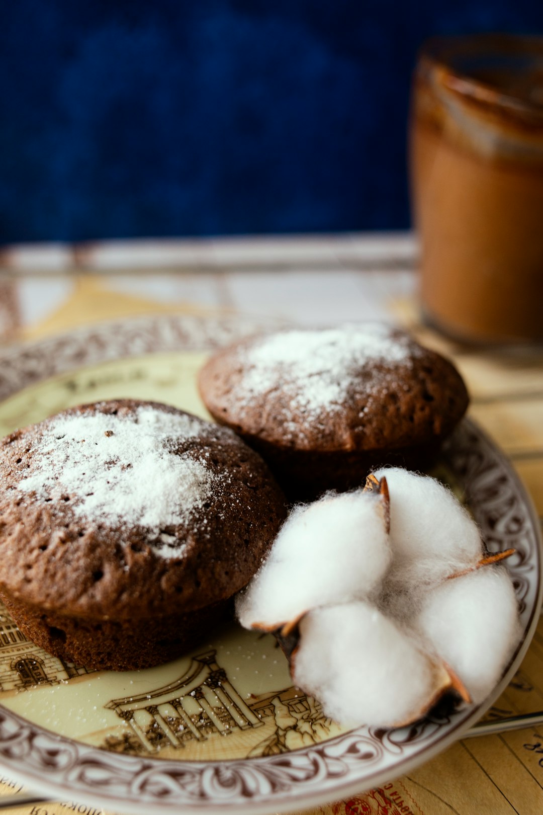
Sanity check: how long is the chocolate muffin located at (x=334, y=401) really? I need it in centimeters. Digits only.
7.4
